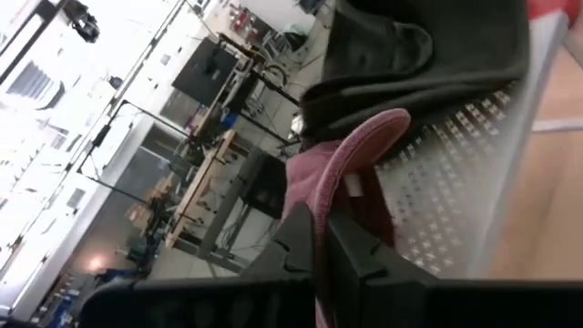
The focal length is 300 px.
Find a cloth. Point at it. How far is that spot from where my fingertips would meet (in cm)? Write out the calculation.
Where the fingertips would meet: at (321, 218), depth ≈ 11.0 cm
Cloth: at (424, 54), depth ≈ 29.3 cm
Forward = object depth − fingertip depth = 29.3 − 11.0 = 18.3 cm
Right of the fingertips ≈ 12.0 cm
Down from the fingertips ≈ -13.2 cm
Distance = √(forward² + right² + down²) = √(18.3² + 12.0² + (-13.2)²) = 25.6 cm
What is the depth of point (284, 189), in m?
2.849
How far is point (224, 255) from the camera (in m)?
3.011
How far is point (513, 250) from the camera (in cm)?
32.9
